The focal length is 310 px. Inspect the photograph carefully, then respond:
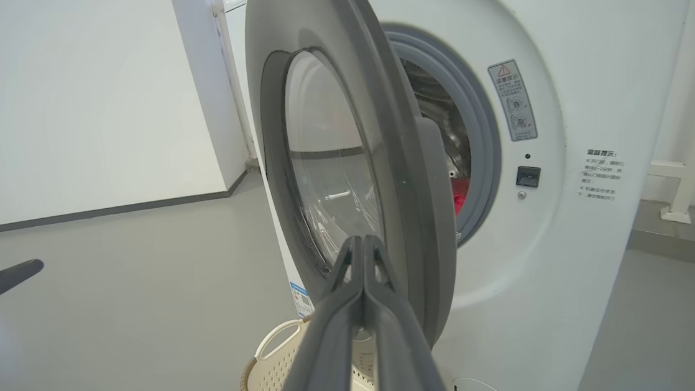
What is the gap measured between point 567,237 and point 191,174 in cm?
162.7

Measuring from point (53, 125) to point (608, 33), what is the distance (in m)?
1.952

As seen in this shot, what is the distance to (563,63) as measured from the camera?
249 mm

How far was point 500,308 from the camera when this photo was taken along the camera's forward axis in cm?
37.6

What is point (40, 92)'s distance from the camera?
1.312 metres

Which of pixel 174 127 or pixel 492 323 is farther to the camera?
pixel 174 127

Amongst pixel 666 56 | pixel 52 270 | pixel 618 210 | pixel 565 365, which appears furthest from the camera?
pixel 52 270

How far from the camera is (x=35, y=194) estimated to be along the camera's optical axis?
1.487 meters

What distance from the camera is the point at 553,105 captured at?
0.272 meters

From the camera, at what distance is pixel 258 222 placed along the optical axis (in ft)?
4.317

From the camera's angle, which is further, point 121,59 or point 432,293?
point 121,59

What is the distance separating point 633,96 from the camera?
0.745 feet

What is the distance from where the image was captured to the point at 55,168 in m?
1.454

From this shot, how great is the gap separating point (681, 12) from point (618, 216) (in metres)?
0.162

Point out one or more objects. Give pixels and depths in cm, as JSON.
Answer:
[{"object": "white wall", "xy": [79, 96], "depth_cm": 134.8}]

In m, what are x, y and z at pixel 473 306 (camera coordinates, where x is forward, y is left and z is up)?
(0.402, -0.166, -0.147)

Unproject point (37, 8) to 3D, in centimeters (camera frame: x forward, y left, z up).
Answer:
(115.9, 124.4, 75.1)

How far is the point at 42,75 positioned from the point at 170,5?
0.662 meters
